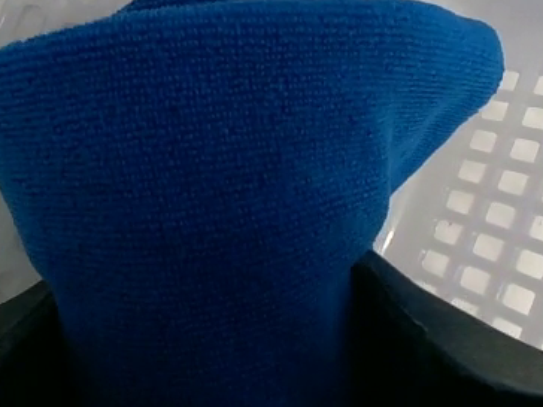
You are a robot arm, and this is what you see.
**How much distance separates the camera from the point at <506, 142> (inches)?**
About 6.7 in from the camera.

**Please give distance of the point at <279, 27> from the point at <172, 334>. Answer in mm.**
Looks like 50 mm.

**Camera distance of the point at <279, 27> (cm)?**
I'd say 8.3 cm.

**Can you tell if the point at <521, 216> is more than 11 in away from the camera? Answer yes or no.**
no

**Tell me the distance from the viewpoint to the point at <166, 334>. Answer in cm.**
The depth is 9.3 cm.

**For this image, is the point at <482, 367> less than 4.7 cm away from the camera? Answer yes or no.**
no

